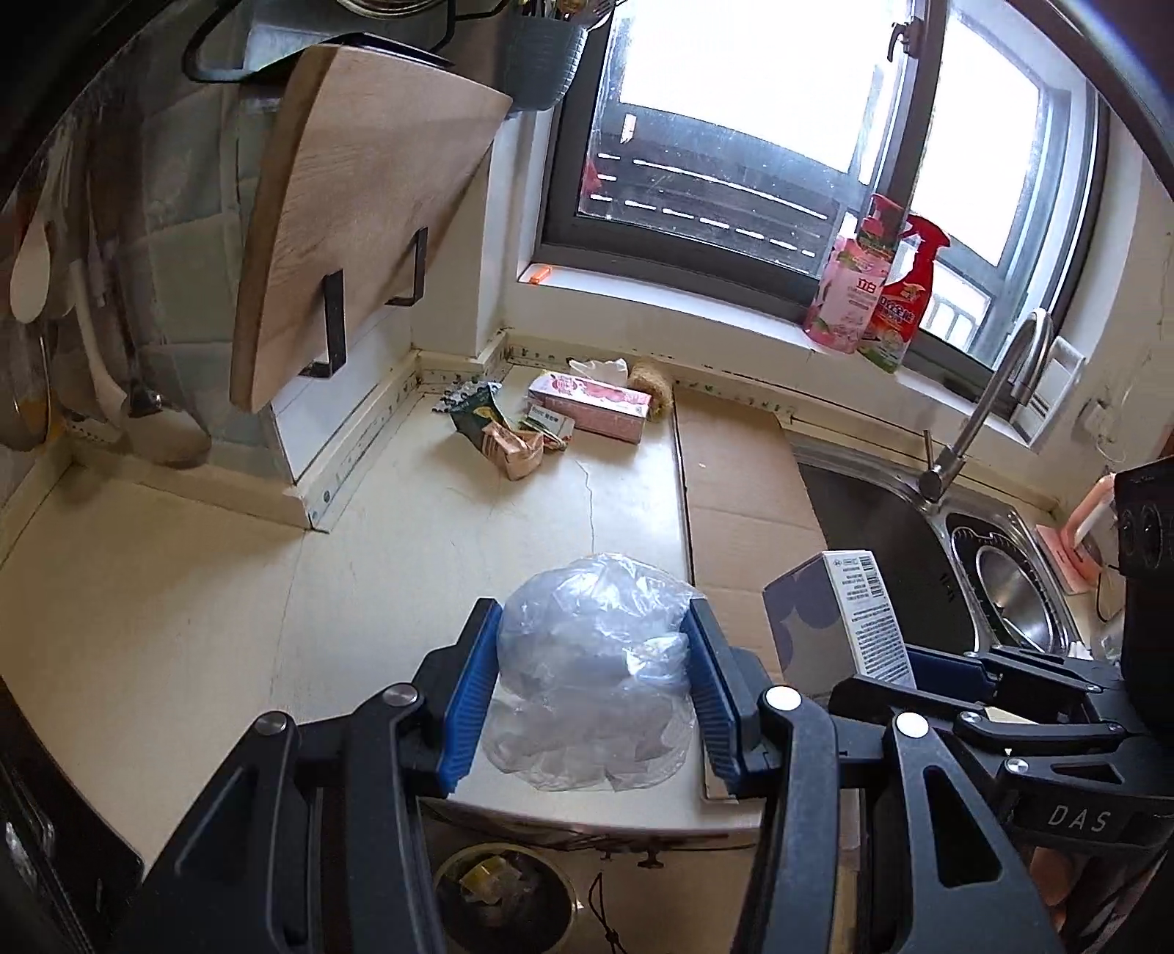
Input: how far away is the white plastic bag from the camera in this shot
(in m)
Output: Around 0.097 m
Input: Camera-to-pink tissue box range, in m?
Output: Around 0.459 m
Input: Tell me if the pink tissue box would slide into a 0.1 m opening without touching the sides.
Output: Yes
Input: Length of the pink tissue box, in m?
Output: Around 0.124 m
